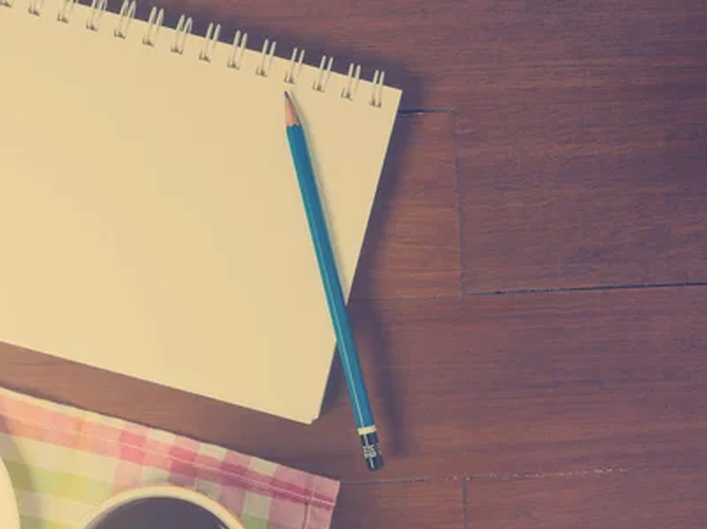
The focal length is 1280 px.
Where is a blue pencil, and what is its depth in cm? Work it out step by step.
Position in the image: (335, 290)
Endpoints: (285, 94), (377, 466)
Size in the image = sqrt((377 - 285)^2 + (466 - 94)^2) = 383 px
Real size ≈ 18.3 cm
Depth = focal length * real size / size in the image = 1280 * 18.3 / 383 = 61.2 cm
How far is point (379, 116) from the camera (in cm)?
62.1
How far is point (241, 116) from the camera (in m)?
0.618
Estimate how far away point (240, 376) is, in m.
0.612
